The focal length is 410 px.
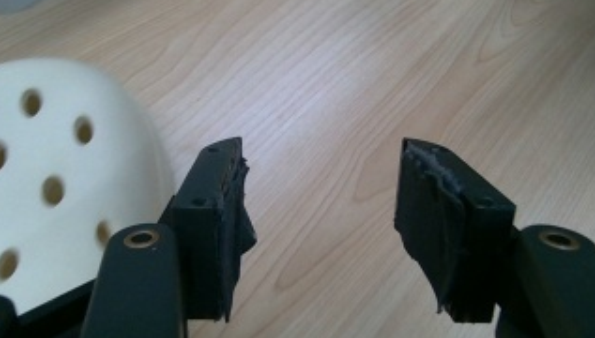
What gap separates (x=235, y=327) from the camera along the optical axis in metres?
0.177

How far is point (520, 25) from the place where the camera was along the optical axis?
278 mm

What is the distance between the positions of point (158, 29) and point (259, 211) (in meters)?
0.116

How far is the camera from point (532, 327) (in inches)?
2.65

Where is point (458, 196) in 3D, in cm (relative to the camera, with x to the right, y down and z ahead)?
(3.1, 0.5, 7.9)

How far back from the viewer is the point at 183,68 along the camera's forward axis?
8.46 inches

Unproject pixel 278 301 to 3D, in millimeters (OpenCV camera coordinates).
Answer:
(-9, 60, 184)

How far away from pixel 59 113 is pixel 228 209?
80 mm

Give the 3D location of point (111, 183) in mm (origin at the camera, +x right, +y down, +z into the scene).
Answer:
(-59, 4, 127)

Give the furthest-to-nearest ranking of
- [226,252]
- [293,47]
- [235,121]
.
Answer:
[293,47] → [235,121] → [226,252]

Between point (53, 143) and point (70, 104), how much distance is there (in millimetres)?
14

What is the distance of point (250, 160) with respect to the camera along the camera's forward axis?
205 millimetres

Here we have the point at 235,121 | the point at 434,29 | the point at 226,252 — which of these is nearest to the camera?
the point at 226,252

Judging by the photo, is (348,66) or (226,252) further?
(348,66)

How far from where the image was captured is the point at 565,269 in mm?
64

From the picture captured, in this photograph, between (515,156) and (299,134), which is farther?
(515,156)

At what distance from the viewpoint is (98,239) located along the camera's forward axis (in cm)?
11.9

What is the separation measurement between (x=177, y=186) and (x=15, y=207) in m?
0.081

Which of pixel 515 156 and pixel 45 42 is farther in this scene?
pixel 515 156

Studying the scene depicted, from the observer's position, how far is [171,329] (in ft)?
0.173

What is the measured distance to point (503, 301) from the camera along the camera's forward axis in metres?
0.076

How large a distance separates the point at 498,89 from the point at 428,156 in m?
0.190
